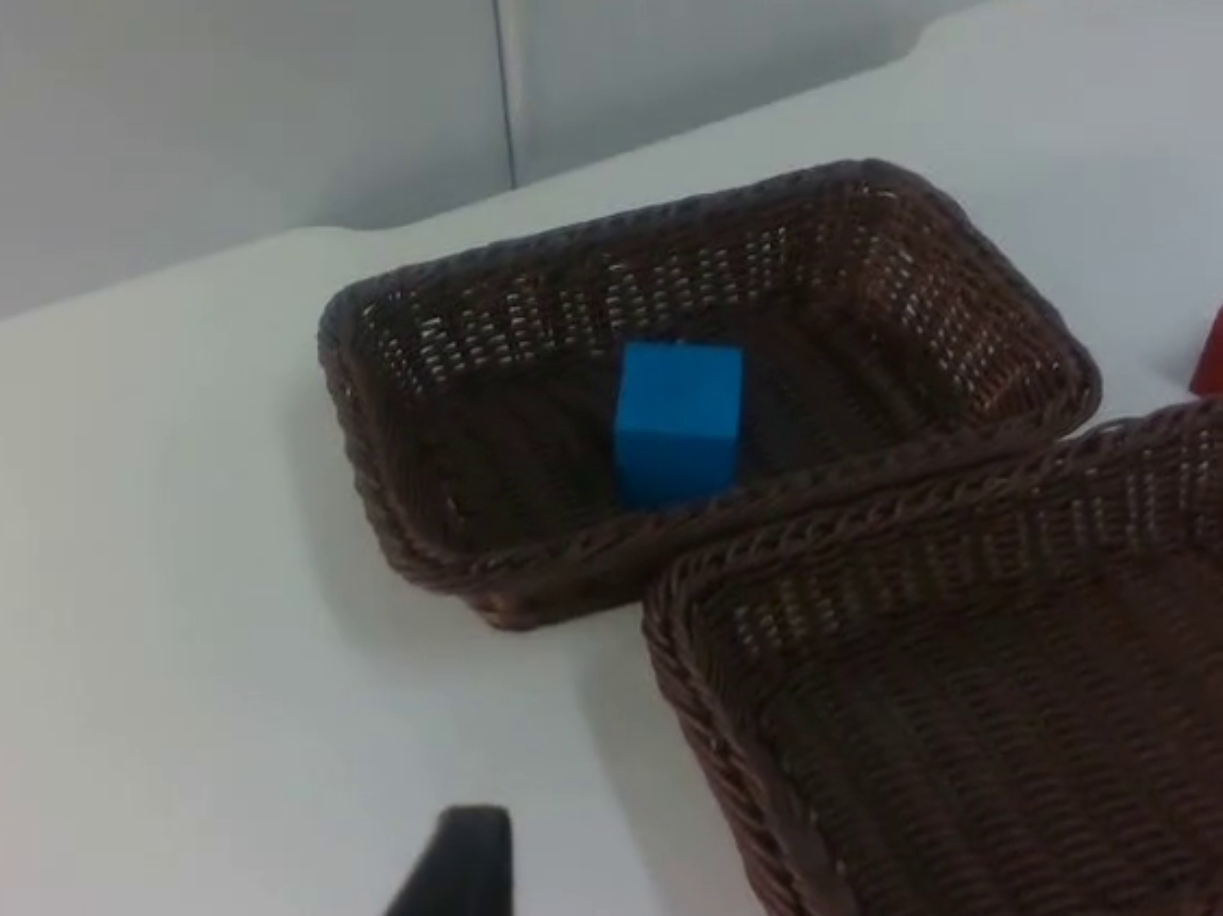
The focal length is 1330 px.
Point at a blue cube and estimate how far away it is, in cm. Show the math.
Location: (684, 390)
Opposite edges: (614, 426), (738, 426)
Span in pixels = 738 - 614 = 124 px
True span ≈ 4.9 cm
Depth = focal length · true span / span in pixels = 1330 · 4.9 / 124 = 52.6 cm
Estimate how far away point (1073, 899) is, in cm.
44.7
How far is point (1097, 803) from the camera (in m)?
0.469
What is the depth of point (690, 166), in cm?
76.4
